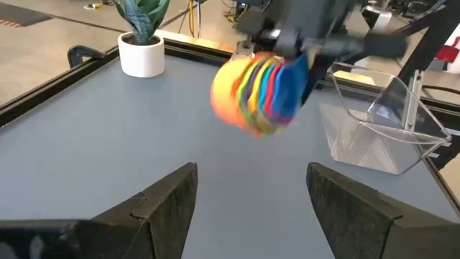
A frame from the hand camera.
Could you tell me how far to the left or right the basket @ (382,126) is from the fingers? I'd say 20.6 cm to the right.
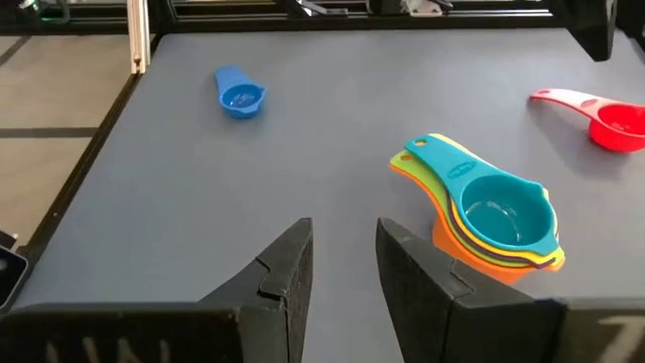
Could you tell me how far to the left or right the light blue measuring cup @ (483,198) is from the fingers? I'd say 12.5 cm to the right.
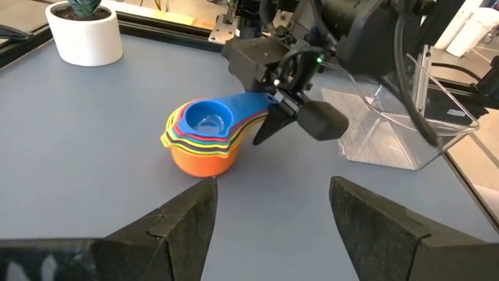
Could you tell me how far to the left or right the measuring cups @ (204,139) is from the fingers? I'd say 5.9 cm to the left.
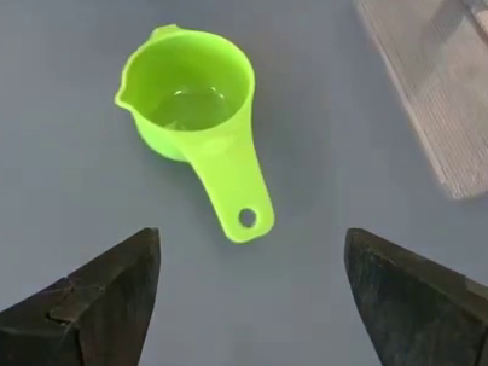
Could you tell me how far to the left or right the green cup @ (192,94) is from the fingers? I'd say 2.8 cm to the left.
